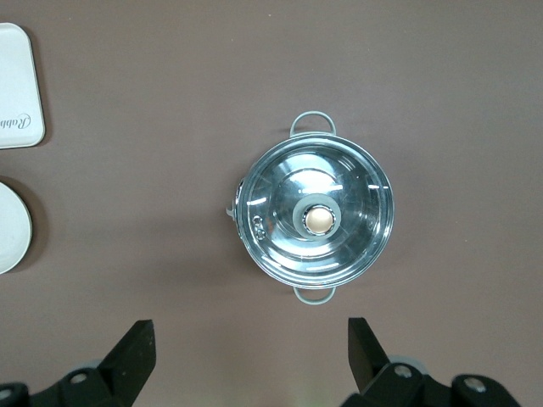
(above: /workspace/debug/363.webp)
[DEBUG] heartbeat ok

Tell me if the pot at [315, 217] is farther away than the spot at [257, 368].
no
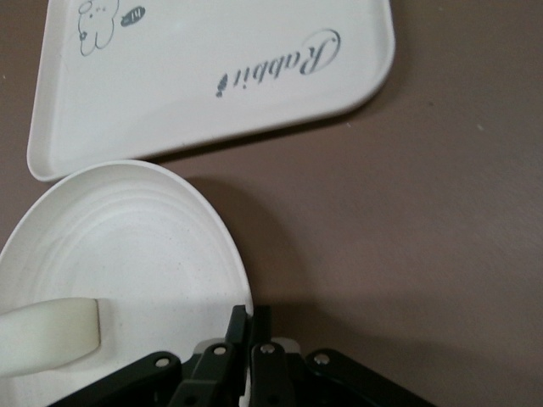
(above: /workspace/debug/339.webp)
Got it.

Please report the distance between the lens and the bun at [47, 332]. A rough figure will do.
It's about 179 millimetres away.
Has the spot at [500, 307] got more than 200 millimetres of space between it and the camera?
no
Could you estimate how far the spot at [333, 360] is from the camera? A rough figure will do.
Around 108 millimetres.
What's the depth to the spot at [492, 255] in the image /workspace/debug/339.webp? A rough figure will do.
Maybe 145 millimetres.
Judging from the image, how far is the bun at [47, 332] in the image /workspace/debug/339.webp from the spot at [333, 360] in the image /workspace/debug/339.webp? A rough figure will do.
Approximately 162 millimetres.
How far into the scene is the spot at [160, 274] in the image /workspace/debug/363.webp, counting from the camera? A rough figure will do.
Its depth is about 655 millimetres.
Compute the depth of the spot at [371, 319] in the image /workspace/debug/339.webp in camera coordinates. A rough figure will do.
Approximately 160 millimetres.
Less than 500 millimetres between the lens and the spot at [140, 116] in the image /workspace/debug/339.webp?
yes
